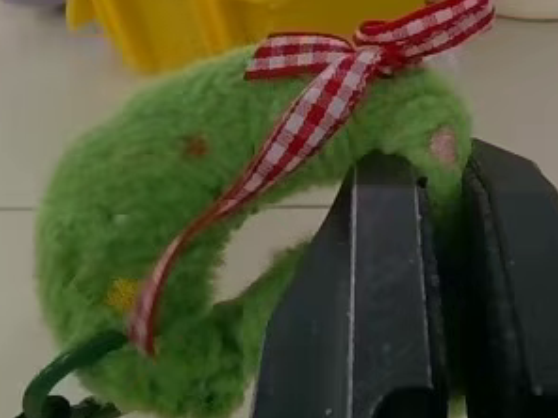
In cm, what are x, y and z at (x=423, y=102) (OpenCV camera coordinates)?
(1.8, -1.3, 9.0)

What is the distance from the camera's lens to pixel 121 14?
0.39 m

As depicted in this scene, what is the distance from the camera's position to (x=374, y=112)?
3.67 inches

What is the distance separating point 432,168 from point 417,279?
22mm

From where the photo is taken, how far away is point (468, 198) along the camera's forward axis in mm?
79

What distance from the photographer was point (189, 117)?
105 millimetres

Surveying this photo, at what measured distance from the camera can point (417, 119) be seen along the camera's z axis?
88mm

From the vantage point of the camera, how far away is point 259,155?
0.10 meters

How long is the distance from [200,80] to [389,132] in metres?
0.03

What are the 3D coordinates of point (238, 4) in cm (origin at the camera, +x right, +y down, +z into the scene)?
(-1.8, -9.0, 32.3)

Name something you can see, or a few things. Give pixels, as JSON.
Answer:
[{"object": "green ring", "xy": [187, 238]}]

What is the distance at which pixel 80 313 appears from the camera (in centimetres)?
10.5

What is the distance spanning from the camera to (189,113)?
0.10m
